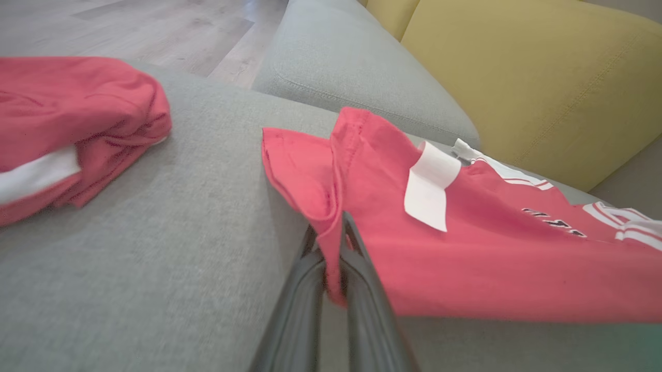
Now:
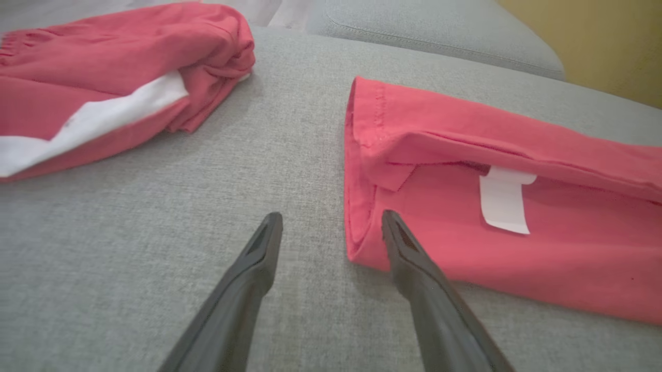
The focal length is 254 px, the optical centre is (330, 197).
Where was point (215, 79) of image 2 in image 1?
[119, 149]
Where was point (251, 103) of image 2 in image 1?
[159, 172]
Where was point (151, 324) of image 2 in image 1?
out of view
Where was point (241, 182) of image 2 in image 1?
[125, 269]
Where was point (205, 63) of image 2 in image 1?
[107, 134]
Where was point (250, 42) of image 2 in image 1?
[164, 114]
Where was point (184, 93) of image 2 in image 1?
[74, 169]
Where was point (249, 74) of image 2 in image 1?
[165, 137]
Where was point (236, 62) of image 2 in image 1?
[146, 130]
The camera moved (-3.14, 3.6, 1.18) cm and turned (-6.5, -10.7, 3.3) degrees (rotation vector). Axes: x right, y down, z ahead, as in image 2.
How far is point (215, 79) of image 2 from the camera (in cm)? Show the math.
Match in image 1: (119, 149)
Lens distortion: too large to triangulate
Estimated depth ≈ 17.0 cm
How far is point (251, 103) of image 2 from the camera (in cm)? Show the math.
Match in image 1: (159, 172)
Lens distortion: small
Corrected for the turn = (159, 172) rotated by (6.5, 10.7, -3.3) degrees = (217, 154)
Parallax in y = 154 − 103 = 51 px
Pixels from centre = 154 − 197 = -43 px
Depth = (focal length × move down − pixels from centre × move ahead) / parallax = (254 × 3.6 − (-43) × 1.18) / 51 = (914.4 − (-50.74)) / 51 = 965.14 / 51 = 18.9 cm
